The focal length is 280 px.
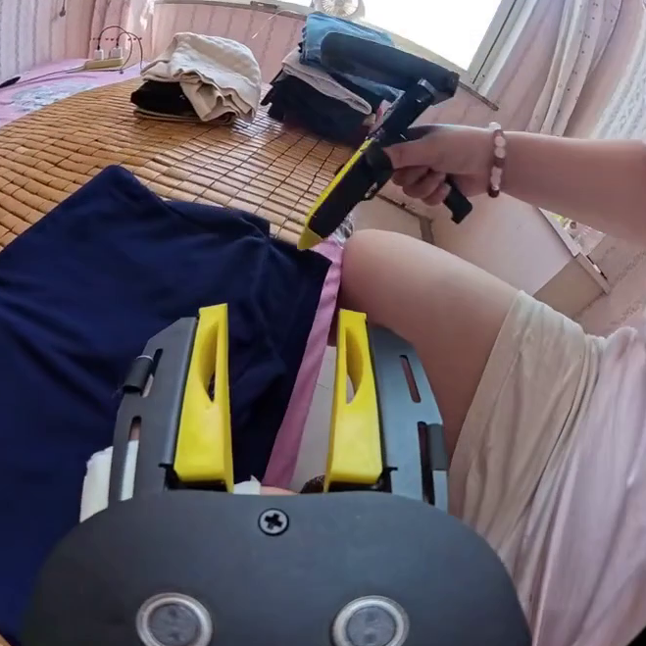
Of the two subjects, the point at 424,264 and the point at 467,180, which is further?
the point at 424,264

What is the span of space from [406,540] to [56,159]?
23.46 inches

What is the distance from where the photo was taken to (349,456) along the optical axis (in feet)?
0.221

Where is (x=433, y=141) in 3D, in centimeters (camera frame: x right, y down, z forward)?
(10.0, -15.1, 19.6)

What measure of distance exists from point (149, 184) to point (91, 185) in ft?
0.274

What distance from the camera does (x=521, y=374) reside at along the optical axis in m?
0.191

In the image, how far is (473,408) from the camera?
0.205 m

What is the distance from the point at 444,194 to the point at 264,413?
0.252m

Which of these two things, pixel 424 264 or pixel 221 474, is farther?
pixel 424 264

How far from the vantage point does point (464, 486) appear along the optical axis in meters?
0.193

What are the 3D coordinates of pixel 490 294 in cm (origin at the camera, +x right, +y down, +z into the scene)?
(16.7, -2.6, 24.8)

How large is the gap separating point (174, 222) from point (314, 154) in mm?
384

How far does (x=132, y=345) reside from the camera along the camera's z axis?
184mm

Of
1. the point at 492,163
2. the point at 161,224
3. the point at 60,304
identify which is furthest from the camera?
the point at 161,224

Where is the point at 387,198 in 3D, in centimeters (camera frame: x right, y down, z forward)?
(45.3, -82.6, 172.7)

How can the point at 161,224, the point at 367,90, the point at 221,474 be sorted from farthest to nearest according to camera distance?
1. the point at 367,90
2. the point at 161,224
3. the point at 221,474

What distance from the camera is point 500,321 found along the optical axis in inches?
8.92

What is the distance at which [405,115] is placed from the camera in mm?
184

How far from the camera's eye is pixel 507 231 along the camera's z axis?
114.1 cm

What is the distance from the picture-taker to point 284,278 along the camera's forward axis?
0.922 ft

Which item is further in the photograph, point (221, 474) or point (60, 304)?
point (60, 304)

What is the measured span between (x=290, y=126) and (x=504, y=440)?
736mm

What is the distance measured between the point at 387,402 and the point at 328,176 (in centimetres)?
48.9
